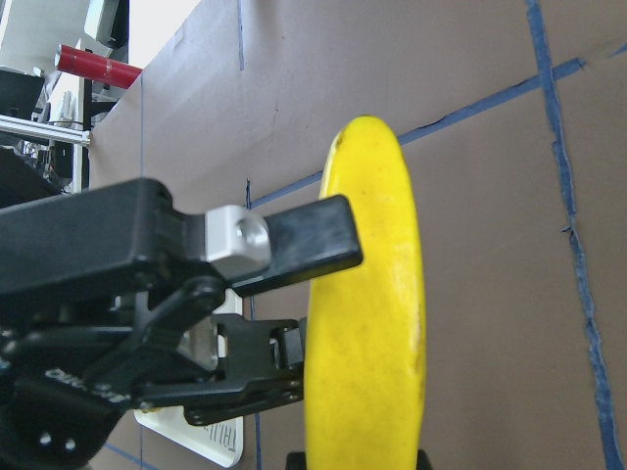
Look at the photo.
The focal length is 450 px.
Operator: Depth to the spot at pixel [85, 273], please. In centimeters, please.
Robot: About 11.7 cm.
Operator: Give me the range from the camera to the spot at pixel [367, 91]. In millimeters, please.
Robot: About 462 mm.
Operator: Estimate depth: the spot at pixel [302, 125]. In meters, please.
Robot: About 0.543 m.
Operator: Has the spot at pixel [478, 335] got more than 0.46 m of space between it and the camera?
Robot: No.
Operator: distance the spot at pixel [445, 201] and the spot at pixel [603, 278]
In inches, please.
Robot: About 5.2 in.
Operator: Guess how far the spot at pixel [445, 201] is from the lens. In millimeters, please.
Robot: About 384 mm.
